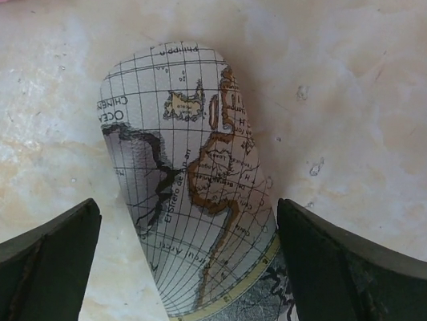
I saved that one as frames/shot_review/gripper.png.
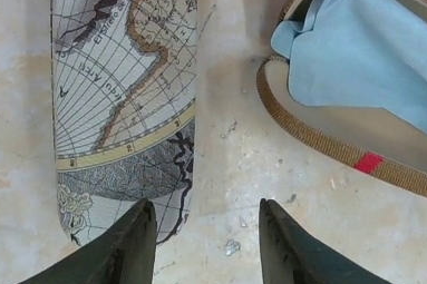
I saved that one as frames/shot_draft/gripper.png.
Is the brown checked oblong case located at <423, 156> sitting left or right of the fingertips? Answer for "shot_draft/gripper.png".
right
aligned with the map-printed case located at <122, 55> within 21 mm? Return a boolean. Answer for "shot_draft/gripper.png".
false
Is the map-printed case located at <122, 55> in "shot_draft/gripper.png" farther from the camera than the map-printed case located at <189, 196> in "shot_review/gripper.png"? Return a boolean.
true
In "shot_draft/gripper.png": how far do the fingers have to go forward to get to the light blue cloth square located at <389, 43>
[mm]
102 mm
